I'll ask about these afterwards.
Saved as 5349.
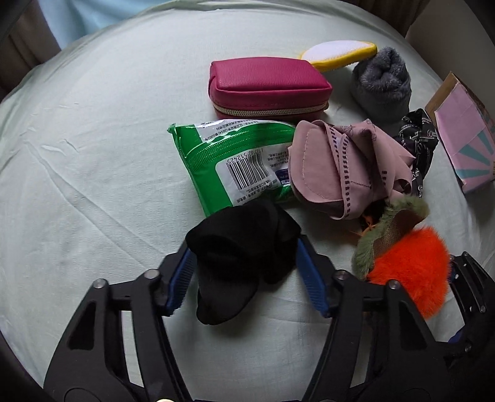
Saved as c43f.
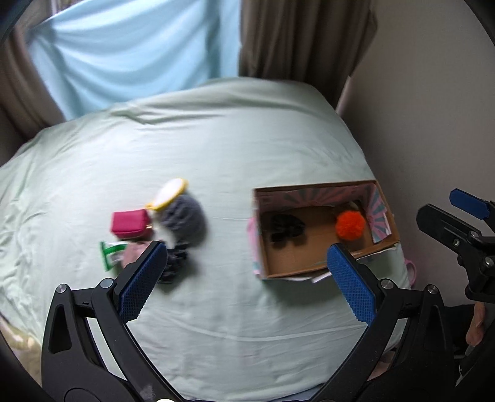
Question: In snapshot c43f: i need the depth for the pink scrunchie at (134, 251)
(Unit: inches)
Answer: 14.8 inches.

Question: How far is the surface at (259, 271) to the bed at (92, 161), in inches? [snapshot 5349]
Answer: 7.3 inches.

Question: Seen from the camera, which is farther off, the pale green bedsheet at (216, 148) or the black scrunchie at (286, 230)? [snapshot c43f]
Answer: The pale green bedsheet.

